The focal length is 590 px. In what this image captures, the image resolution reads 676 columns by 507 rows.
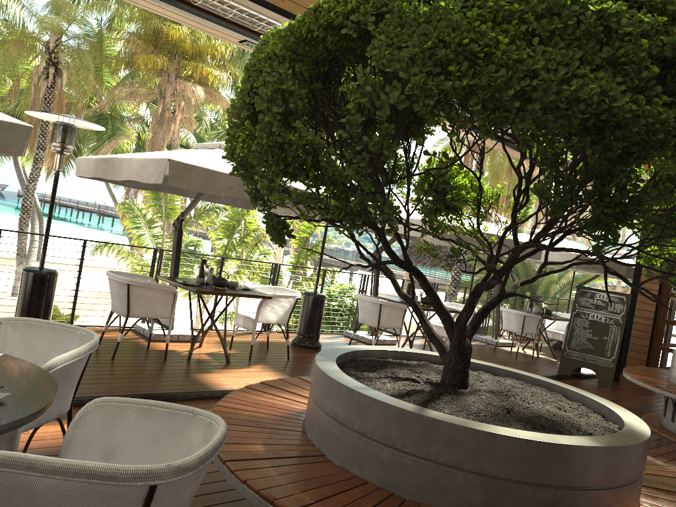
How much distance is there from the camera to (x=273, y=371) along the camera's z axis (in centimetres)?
605

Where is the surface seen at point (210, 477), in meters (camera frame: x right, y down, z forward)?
(-0.73, 1.34, 3.33)

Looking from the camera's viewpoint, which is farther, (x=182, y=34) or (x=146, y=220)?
(x=182, y=34)

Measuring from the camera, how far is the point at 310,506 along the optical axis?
204cm

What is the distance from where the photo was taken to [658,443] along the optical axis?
19.1 feet

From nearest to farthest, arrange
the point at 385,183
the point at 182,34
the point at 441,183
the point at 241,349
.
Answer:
the point at 385,183
the point at 441,183
the point at 241,349
the point at 182,34

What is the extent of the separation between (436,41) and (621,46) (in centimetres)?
50

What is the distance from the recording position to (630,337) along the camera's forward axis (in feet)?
32.6

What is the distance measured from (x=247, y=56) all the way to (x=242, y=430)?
50.5ft

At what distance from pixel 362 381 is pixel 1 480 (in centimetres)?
159

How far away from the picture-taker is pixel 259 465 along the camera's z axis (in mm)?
2322

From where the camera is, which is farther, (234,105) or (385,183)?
(385,183)

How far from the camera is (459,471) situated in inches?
86.1

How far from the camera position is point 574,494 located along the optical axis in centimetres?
220

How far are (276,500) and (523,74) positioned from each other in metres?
1.59

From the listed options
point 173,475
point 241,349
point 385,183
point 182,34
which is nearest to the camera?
point 173,475

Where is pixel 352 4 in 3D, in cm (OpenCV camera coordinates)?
(5, -81, 198)

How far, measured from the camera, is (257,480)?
2175 mm

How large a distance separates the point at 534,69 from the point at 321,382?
1.68 meters

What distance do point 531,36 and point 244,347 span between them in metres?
5.60

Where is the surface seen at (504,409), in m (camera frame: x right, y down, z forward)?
(0.74, 0.75, 2.61)

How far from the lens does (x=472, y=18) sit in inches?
68.1
